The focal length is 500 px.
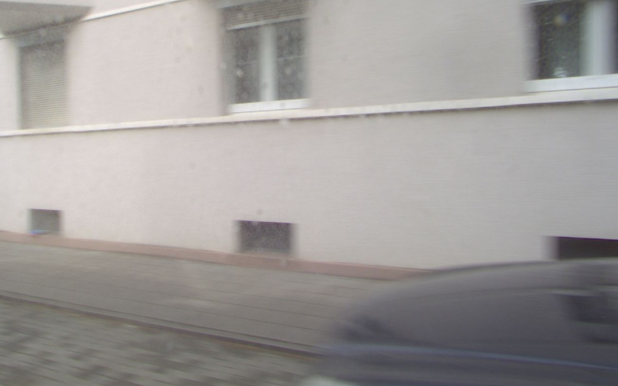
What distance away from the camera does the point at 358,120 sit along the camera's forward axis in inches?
221

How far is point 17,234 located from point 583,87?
8.11 m

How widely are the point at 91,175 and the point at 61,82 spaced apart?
163 centimetres

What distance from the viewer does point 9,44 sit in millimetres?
7706

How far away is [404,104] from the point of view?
5.41 m

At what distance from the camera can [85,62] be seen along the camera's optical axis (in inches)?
279

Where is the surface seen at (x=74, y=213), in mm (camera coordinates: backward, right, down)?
(-7321, -3634, 320)

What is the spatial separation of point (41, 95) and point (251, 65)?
11.6 feet

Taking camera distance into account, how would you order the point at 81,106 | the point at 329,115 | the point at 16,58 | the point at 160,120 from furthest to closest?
1. the point at 16,58
2. the point at 81,106
3. the point at 160,120
4. the point at 329,115

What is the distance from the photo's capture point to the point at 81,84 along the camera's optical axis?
7.14 m

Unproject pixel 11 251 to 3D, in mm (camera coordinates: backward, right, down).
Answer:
(-7131, -4555, 874)

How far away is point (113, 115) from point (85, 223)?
167 cm

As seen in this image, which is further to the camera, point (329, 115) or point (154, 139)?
point (154, 139)

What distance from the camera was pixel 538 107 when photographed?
4991 mm

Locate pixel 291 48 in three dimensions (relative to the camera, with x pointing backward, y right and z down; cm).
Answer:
(-651, -24, -184)

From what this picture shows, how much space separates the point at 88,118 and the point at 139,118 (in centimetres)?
100

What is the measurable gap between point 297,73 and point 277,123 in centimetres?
88

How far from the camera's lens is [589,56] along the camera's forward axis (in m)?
5.33

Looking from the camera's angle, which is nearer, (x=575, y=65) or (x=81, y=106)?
(x=575, y=65)

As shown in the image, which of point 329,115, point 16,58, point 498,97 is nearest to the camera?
point 498,97

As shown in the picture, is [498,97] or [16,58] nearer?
[498,97]

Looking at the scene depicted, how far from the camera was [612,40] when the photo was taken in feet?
17.1

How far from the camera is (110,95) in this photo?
6.95 meters
